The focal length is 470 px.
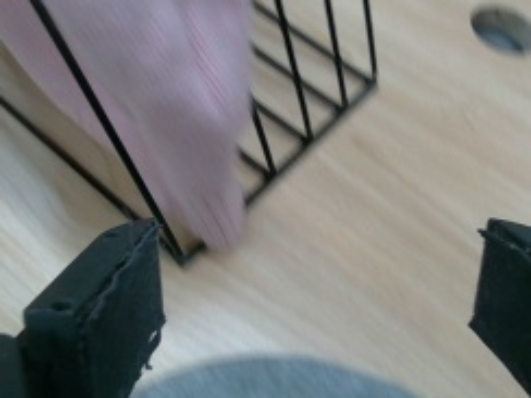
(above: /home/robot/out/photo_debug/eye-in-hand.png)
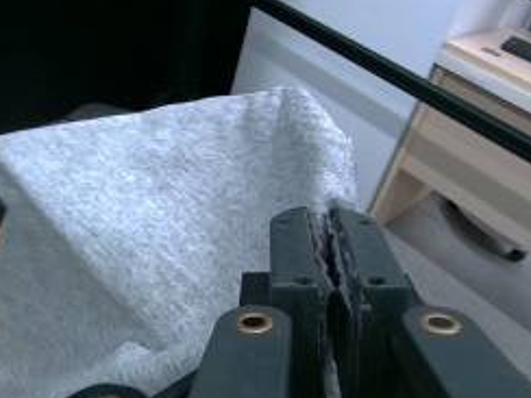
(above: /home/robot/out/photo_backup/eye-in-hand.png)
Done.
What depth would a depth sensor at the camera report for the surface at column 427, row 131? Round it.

145 cm

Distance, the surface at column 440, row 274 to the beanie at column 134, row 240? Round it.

164 cm

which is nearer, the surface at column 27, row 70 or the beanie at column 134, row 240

the beanie at column 134, row 240

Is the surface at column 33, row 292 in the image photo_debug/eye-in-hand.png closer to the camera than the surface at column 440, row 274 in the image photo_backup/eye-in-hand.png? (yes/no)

yes

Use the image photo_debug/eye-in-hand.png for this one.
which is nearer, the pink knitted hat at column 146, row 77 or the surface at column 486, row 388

the pink knitted hat at column 146, row 77

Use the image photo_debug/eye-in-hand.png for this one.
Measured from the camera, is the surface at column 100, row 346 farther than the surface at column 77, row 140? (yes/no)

no

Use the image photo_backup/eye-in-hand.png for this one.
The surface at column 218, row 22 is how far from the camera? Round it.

159 cm

